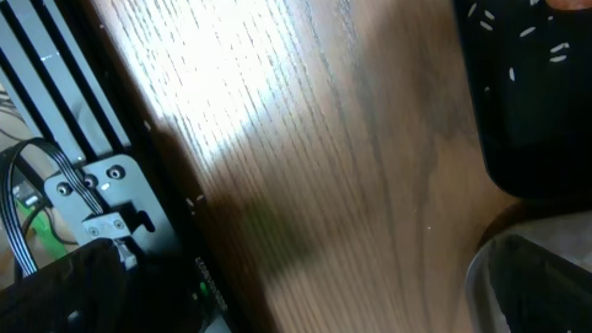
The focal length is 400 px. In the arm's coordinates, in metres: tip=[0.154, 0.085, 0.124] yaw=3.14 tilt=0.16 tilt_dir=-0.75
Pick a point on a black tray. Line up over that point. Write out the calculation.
Black tray: at (585, 124)
Spot straight below the gripper: (330, 94)
Offset right in the picture ≈ 0.134 m
Offset up in the picture ≈ -0.008 m
Picture right, in the arm's axes = (cos(yaw), sin(yaw)) = (cos(3.14), sin(3.14)) = (-1.000, 0.002)
Picture up, in the arm's axes = (-sin(yaw), cos(yaw)) = (-0.002, -1.000)
Move = offset right × picture right + offset up × picture up = 0.134 × (-1.000, 0.002) + (-0.008) × (-0.002, -1.000) = (-0.134, 0.008) m
Target = tip + move = (0.154, 0.085) + (-0.134, 0.008) = (0.020, 0.093) m
Length of the move = √((-0.134)² + 0.008²) = 0.134 m
Lined up already (within 0.02 m)? 0.134 ≥ 0.02, so no
